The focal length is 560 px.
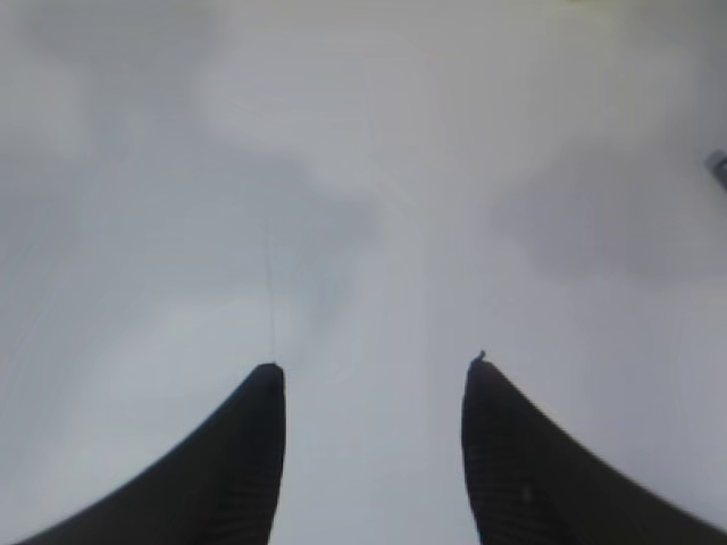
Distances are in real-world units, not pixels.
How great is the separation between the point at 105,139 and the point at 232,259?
0.085 metres

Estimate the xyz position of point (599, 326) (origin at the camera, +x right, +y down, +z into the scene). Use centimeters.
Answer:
(11.4, 3.5, 27.2)

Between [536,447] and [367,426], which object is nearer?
[536,447]

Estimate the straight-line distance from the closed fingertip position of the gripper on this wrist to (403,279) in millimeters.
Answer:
153

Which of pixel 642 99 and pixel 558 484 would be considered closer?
pixel 558 484

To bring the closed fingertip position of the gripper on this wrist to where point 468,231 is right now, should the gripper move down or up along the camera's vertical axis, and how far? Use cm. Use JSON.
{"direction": "up", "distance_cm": 4.3}

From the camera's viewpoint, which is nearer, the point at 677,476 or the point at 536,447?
the point at 536,447

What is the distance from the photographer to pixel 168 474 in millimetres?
77

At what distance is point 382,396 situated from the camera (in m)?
0.270

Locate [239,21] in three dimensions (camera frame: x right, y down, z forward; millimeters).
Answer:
(-61, -114, 275)

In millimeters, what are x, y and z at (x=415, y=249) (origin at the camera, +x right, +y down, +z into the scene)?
(25, -2, 272)

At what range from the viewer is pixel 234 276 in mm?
271

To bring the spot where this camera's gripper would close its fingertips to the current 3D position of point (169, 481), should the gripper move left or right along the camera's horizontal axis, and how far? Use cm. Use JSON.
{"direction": "left", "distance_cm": 2.8}

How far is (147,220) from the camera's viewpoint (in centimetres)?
27.2

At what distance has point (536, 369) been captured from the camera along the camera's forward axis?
0.889 feet

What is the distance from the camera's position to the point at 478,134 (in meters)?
0.274

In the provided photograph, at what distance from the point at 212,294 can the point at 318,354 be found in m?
0.059

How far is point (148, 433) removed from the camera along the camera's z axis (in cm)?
26.9

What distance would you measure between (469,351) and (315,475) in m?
0.095

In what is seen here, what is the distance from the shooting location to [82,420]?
269 millimetres

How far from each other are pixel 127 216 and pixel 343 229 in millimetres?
105

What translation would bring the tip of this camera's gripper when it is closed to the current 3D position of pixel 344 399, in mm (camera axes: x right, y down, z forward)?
(-11, 38, 150)

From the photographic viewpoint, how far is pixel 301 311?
27.1 centimetres

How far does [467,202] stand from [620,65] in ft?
0.330

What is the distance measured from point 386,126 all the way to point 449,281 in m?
0.081
